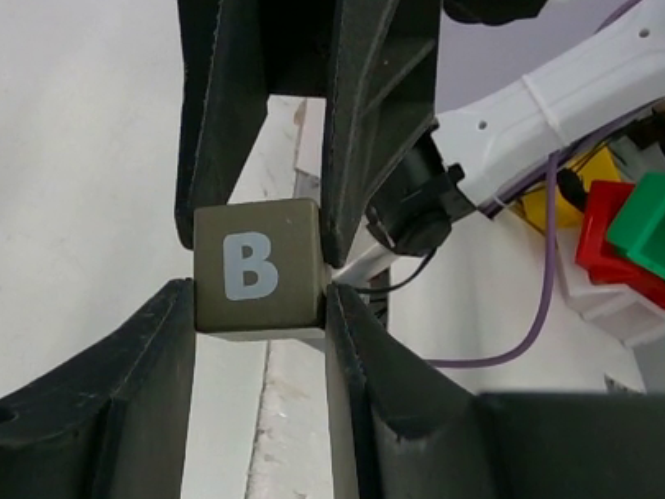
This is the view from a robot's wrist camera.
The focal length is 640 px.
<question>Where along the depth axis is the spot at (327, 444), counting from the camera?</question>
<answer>The camera sees the spot at (327, 444) at a depth of 49.1 centimeters.</answer>
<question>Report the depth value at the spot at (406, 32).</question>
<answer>The spot at (406, 32) lies at roughly 18.3 centimeters from the camera.</answer>
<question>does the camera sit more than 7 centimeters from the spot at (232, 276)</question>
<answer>yes</answer>
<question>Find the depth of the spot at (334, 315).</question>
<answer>The distance from the camera to the spot at (334, 315) is 12.4 centimeters.</answer>
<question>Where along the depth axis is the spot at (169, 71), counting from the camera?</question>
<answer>From the viewpoint of this photo, the spot at (169, 71) is 61.3 centimeters away.</answer>
